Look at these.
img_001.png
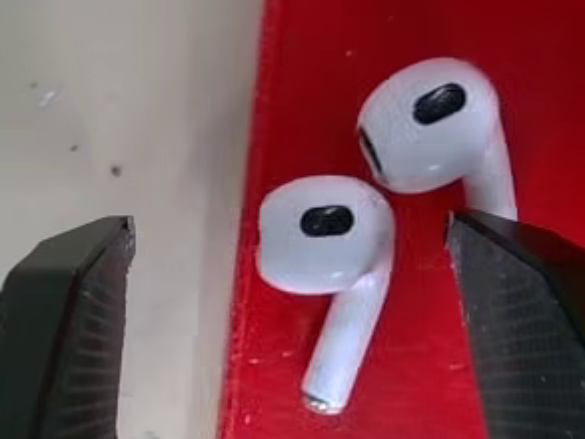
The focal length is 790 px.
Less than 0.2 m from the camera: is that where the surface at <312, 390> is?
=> Yes
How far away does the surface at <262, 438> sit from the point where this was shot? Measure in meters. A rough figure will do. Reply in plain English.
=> The surface at <262, 438> sits about 0.12 m away.
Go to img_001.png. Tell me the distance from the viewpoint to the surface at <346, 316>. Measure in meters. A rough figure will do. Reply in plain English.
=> Roughly 0.11 m.
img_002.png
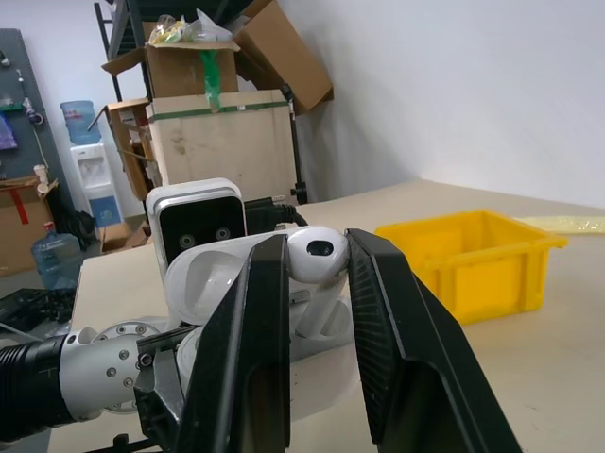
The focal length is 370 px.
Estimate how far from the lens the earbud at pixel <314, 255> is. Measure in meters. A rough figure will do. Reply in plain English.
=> Estimated at 0.09 m.
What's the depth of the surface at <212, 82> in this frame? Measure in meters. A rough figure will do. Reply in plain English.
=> Around 0.99 m.
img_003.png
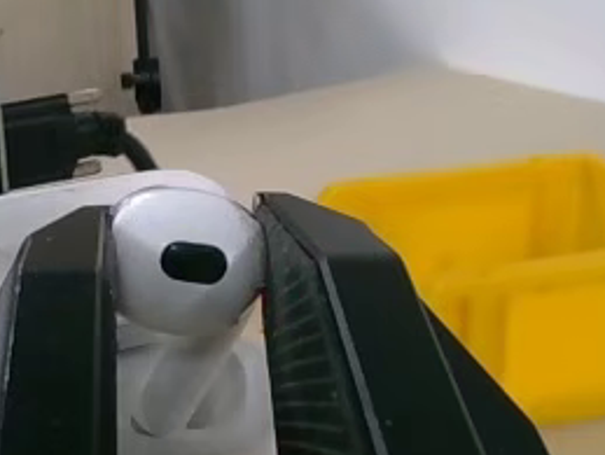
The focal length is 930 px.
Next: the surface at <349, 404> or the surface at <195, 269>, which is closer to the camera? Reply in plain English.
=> The surface at <349, 404> is nearer the lens.
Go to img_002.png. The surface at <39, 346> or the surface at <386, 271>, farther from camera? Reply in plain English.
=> The surface at <39, 346> is the more distant one.
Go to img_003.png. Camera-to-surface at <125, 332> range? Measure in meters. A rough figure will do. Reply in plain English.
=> Its depth is about 0.10 m.
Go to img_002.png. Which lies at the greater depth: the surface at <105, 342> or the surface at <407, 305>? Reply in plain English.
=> I think the surface at <105, 342>.
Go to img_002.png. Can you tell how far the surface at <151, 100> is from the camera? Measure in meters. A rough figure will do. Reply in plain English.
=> 0.98 m from the camera.
